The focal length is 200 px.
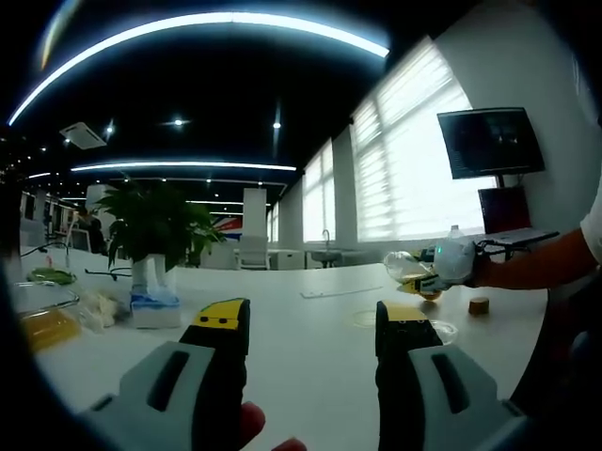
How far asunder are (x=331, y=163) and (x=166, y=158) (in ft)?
11.268

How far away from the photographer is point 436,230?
134.3 centimetres

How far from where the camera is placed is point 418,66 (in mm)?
1337

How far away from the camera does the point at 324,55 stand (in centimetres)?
182.1

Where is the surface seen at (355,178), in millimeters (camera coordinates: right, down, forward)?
(637, -538, 2596)

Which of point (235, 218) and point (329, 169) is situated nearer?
point (329, 169)

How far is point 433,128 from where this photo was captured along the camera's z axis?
1335mm

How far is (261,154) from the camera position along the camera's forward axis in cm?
387.9

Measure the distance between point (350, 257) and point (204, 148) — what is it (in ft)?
10.774

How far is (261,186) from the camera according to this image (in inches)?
207.47

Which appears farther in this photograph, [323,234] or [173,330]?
[323,234]

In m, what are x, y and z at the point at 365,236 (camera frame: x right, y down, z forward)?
(0.689, 0.218, 2.308)

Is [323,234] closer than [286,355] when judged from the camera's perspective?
No

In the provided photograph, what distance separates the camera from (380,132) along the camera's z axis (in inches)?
80.97

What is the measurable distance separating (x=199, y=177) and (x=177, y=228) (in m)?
4.697

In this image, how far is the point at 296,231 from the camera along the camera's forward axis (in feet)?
16.779

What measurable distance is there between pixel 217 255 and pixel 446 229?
2743mm
